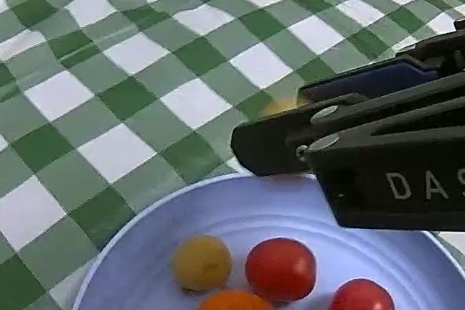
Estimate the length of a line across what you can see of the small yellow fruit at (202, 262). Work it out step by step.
True span ≈ 2.7 cm
Edge pixels: (174, 273), (230, 253)
Span in the image = √((230 − 174)² + (273 − 253)²) = 59 px
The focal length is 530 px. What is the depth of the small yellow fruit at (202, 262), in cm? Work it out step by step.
Depth = focal length × true span / span in the image = 530 × 2.7 / 59 = 24.3 cm
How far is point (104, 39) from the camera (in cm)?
33.3
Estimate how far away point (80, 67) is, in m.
0.315
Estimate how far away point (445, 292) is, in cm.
25.7
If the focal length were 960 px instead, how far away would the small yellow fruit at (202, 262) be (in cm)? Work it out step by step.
Depth = focal length × true span / span in the image = 960 × 2.7 / 59 = 43.9 cm
